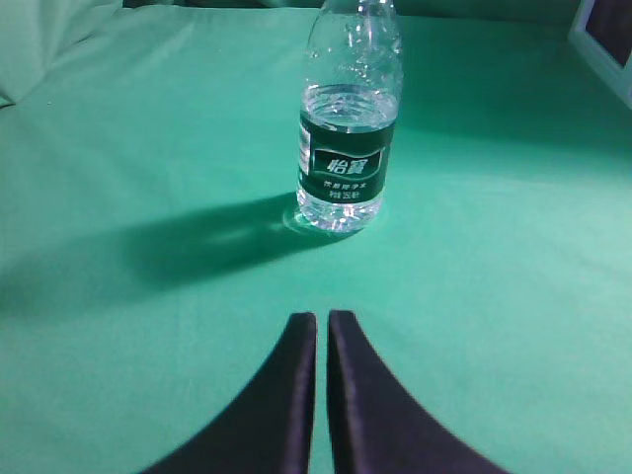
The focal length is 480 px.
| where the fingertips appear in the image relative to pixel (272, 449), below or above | above |
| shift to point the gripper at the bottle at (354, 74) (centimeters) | 2 to the right, 5 up |
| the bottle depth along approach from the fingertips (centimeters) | 18 |
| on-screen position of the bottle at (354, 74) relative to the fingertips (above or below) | above |
